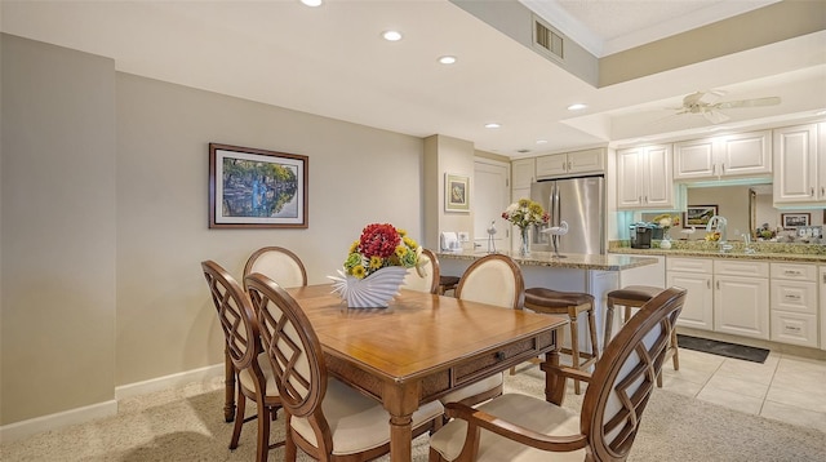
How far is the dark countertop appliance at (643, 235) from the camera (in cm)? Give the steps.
Edge pixels: (641, 222), (641, 249)
Physical size: about 32.3 cm
Size in the image = 249 - 222 = 27 px
Focal length: about 390 px
Distance = focal length * physical size / size in the image = 390 * 32.3 / 27 = 466.6 cm
